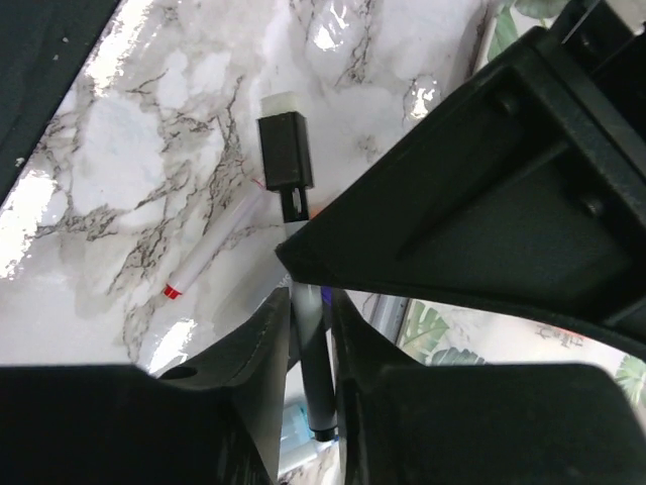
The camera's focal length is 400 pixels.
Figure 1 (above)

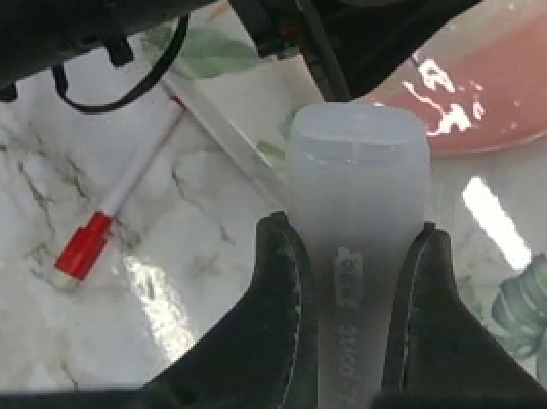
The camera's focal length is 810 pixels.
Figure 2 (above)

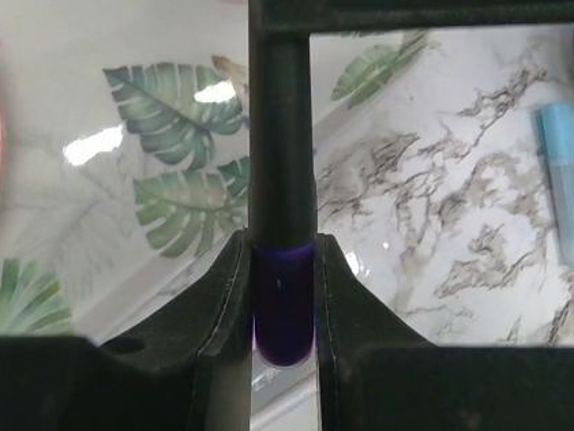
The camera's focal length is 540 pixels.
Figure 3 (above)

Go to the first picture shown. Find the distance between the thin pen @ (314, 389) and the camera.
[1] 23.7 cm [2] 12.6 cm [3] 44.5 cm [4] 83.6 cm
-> [2] 12.6 cm
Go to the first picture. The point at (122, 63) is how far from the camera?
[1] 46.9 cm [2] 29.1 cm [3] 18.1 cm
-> [3] 18.1 cm
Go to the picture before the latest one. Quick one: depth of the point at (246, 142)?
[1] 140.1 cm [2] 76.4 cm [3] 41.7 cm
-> [3] 41.7 cm
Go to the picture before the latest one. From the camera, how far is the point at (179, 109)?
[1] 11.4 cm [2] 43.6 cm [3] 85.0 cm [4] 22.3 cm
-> [2] 43.6 cm
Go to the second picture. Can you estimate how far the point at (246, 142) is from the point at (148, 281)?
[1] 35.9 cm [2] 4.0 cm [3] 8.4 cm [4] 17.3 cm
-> [3] 8.4 cm
